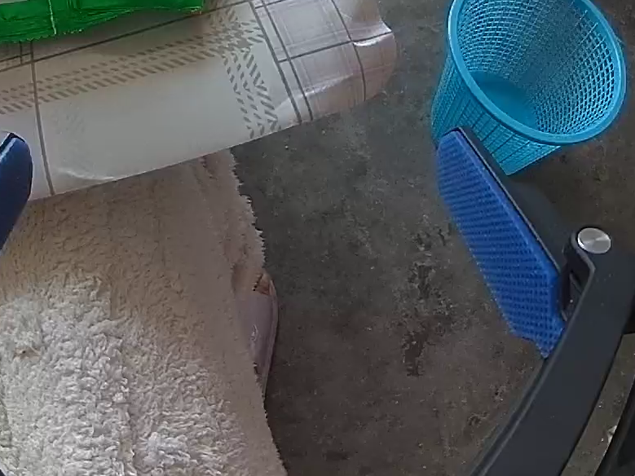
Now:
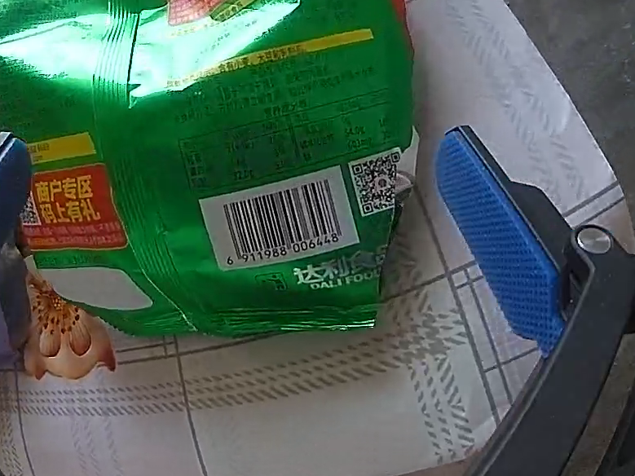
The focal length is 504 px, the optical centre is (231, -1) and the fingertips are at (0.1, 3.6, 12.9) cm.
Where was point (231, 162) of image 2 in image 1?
out of view
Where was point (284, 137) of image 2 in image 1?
out of view
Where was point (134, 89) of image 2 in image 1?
out of view
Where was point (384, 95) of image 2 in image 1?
out of view
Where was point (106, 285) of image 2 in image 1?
out of view
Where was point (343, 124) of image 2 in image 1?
out of view
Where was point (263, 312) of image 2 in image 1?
[118, 7]
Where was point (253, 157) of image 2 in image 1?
out of view
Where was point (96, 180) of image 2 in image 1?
out of view
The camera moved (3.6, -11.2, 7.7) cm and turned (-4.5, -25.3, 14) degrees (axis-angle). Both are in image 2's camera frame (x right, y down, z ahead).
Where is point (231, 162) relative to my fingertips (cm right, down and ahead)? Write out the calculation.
In image 1: out of view, so can't triangulate
Depth by eye ≈ 13.8 cm
Right of the camera = (x - centre x) · depth / focal length = (231 - 231) · 13.8 / 504 = 0.0 cm
Down from the camera = (y - centre y) · depth / focal length = (162 - (-1)) · 13.8 / 504 = 4.5 cm
Offset = (right, down, depth) - fingertips = (0.0, 4.5, 13.8) - (0.1, 3.6, 12.9) = (-0.1, 0.9, 0.9) cm
Between the fingers? maybe
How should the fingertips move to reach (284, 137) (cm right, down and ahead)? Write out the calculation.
In image 1: out of view, so can't triangulate
Depth by eye ≈ 13.7 cm
Right of the camera ≈ 1.5 cm
Down from the camera ≈ 3.9 cm
Offset = (right, down, depth) - fingertips = (1.5, 3.9, 13.7) - (0.1, 3.6, 12.9) = (1.4, 0.3, 0.8) cm
Between the fingers? maybe
